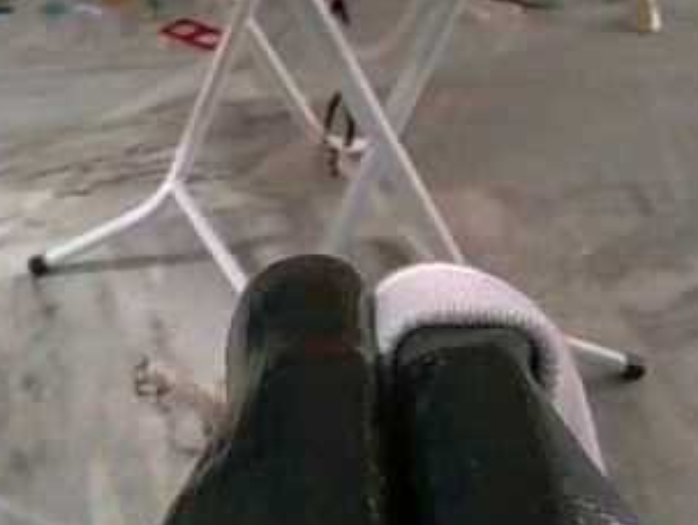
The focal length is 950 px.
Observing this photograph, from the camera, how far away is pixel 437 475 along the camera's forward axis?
0.07 metres

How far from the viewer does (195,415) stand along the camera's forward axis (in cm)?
110.9

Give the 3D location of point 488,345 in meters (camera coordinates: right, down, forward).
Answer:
(0.012, 0.007, 0.079)

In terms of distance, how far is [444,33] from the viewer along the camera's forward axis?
863 mm

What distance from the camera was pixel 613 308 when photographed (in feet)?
4.13

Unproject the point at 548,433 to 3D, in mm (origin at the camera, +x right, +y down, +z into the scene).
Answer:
(14, 12, 69)

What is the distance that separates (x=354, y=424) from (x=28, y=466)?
107.0cm

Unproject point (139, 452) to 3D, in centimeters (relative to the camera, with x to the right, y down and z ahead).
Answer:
(-23.8, 21.5, 106.6)

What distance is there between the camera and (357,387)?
7.2 centimetres

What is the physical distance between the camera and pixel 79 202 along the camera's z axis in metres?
1.43

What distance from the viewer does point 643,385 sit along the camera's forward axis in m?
1.15

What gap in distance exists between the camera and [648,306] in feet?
4.14

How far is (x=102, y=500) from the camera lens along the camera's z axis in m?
1.02

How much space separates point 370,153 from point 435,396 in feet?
2.72
